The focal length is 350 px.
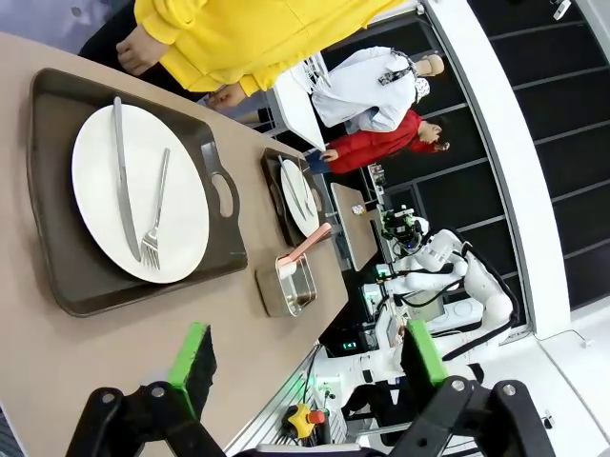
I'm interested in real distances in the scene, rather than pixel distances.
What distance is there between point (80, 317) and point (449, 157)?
4274 mm

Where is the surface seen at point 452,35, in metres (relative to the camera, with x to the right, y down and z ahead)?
(1.816, -2.428, 3.487)

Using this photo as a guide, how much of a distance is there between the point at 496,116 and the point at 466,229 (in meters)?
1.457

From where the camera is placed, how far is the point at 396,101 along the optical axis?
1.919 meters

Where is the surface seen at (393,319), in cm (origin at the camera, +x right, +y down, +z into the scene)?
(73.4, 70.6, 273.0)

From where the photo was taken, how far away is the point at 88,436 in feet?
0.231

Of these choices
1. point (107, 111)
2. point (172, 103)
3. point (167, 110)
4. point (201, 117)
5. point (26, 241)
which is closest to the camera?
point (26, 241)

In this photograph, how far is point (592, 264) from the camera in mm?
3374

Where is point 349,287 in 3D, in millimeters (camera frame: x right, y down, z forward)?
(290, 341, 2183)

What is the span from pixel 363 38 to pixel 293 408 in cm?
438.1

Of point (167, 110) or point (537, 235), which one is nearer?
point (167, 110)

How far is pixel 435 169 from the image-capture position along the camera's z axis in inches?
157.91

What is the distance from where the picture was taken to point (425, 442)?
0.075 meters

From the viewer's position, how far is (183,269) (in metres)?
0.455

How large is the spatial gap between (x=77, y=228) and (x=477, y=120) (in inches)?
171.16

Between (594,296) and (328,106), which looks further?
(594,296)

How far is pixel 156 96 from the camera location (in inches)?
20.69

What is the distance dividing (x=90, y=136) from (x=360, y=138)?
197.6cm

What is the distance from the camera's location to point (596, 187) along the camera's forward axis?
10.588 feet

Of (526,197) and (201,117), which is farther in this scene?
(526,197)

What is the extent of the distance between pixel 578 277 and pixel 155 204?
4.860 metres

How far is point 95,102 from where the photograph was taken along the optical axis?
38.2 centimetres

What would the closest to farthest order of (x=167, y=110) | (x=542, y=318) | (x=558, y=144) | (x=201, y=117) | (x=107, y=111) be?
1. (x=107, y=111)
2. (x=167, y=110)
3. (x=201, y=117)
4. (x=558, y=144)
5. (x=542, y=318)
